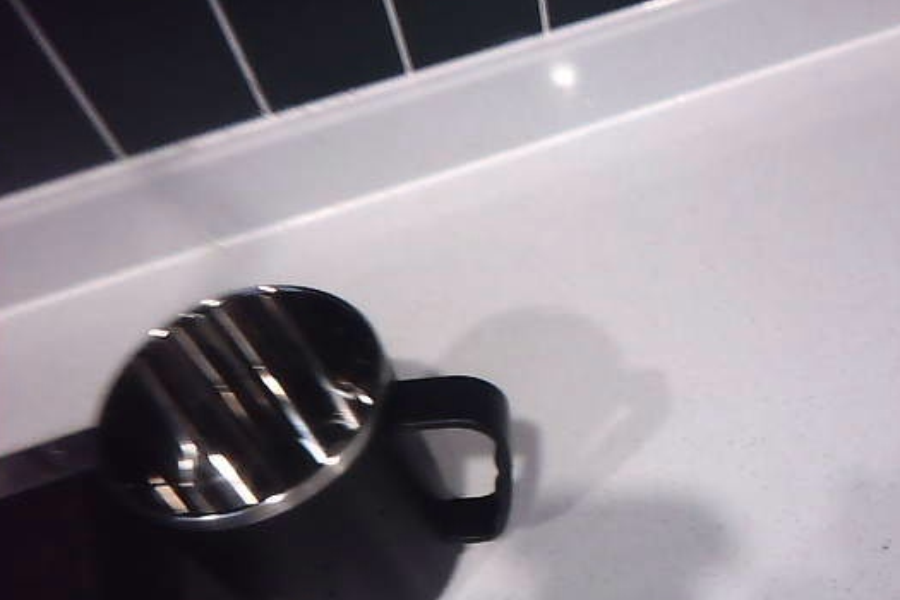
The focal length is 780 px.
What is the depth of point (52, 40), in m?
0.350
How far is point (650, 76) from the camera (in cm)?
44.5
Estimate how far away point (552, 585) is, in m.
0.296
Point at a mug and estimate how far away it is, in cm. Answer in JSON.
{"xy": [258, 443], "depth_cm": 26.7}
